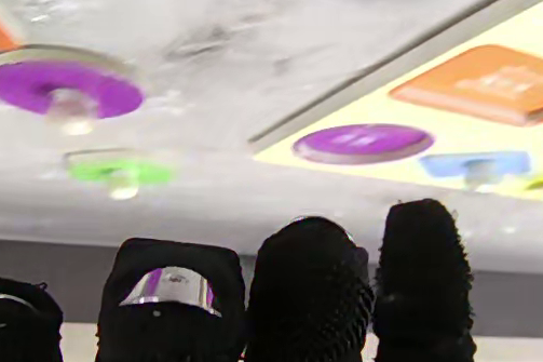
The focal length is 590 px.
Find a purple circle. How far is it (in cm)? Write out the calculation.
Location: (352, 145)
Opposite edges: (292, 147), (433, 141)
Size in pixels = √((433 - 292)² + (147 - 141)²) = 141 px
Real size ≈ 5.0 cm
Depth = focal length · real size / size in pixels = 590 · 5.0 / 141 = 20.9 cm
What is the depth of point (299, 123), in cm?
19.2
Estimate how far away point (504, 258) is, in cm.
64.1
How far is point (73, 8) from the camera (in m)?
0.125
